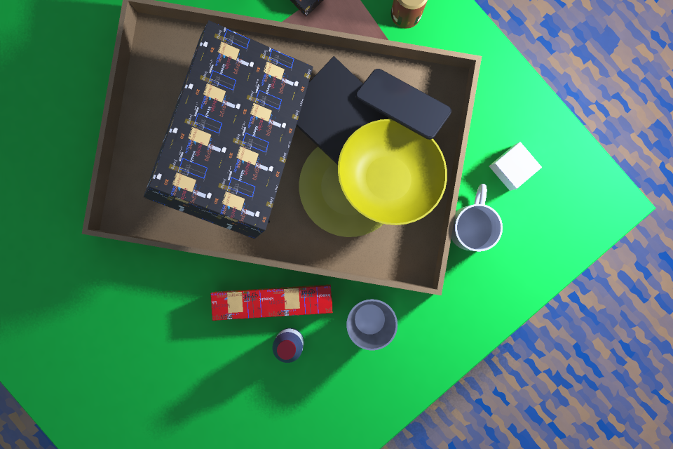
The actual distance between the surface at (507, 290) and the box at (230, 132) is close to 55 cm.
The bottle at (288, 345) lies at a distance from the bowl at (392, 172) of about 33 cm.
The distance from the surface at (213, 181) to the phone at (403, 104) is 35 cm.
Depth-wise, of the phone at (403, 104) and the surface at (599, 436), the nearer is the phone at (403, 104).
